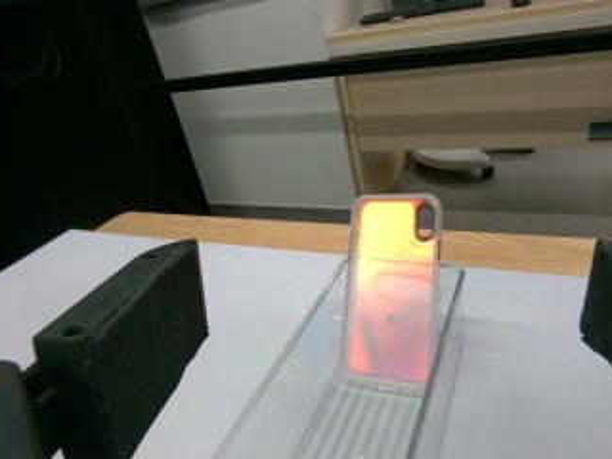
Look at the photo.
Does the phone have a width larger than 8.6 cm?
No.
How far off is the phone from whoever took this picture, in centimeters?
33.3 cm.
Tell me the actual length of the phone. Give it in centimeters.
14.9 cm.
